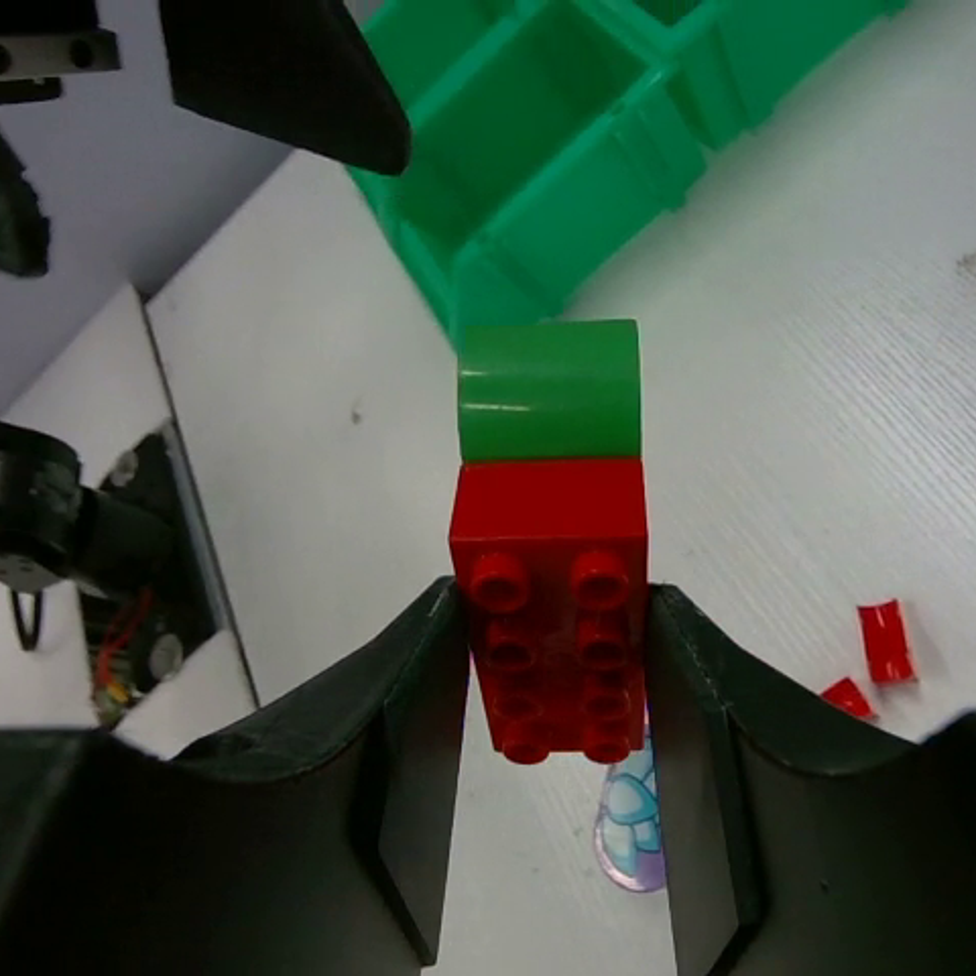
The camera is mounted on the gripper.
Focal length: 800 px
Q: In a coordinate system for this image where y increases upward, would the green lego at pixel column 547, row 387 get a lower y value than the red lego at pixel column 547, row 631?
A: no
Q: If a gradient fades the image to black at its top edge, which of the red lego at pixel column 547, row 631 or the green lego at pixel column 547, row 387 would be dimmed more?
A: the green lego
